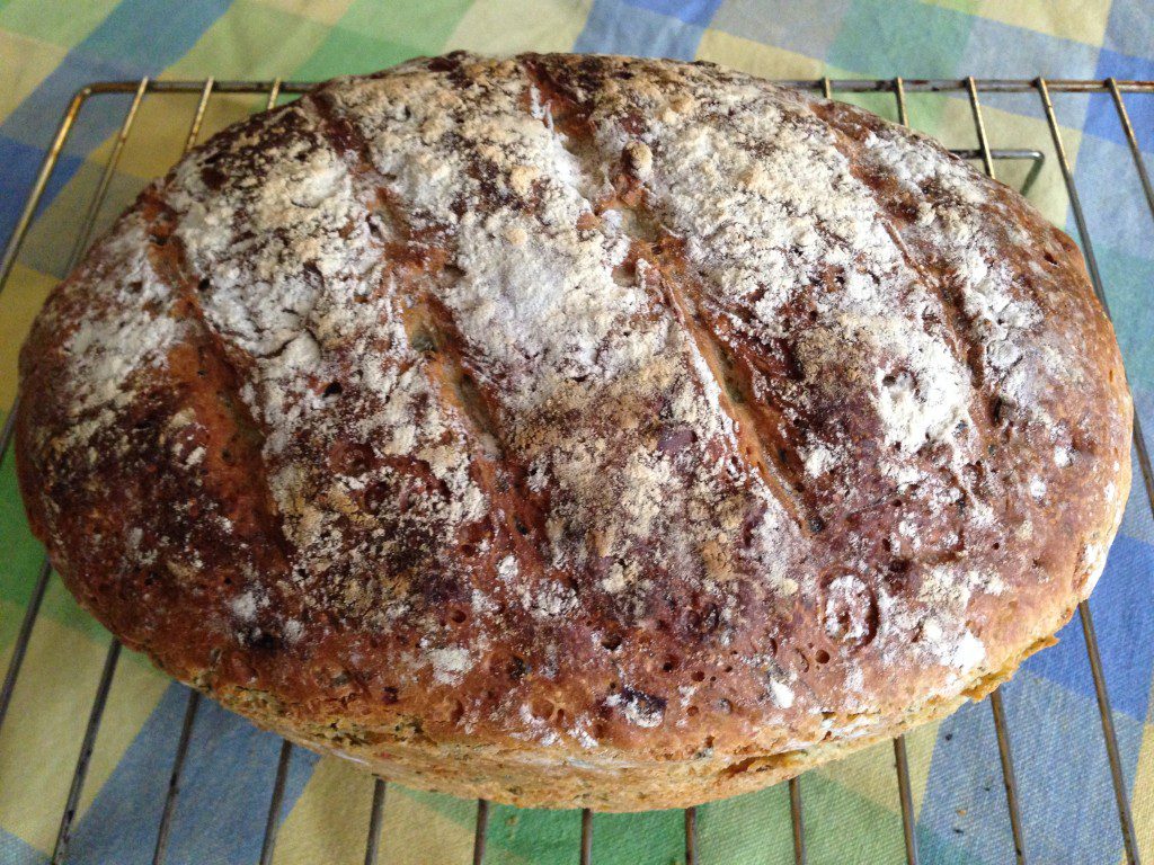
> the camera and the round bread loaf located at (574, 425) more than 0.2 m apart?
Yes
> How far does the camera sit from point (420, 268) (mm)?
325 mm
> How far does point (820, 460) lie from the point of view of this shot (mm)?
308 mm
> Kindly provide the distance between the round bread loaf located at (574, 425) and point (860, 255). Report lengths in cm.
8.7 cm
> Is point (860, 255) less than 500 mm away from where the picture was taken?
Yes
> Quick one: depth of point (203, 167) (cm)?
34.9 cm
